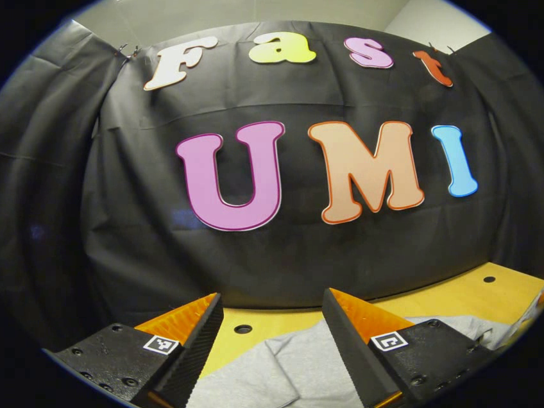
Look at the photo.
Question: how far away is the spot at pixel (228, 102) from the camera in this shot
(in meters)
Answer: 0.556 meters.

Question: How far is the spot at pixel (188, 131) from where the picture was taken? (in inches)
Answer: 22.1 inches.

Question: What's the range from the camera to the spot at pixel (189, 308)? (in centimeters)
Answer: 11.1 centimeters.

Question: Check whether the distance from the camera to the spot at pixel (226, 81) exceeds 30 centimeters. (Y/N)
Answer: Y.

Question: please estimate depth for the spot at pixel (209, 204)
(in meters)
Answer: 0.557 meters.

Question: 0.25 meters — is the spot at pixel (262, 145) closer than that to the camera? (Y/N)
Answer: N.

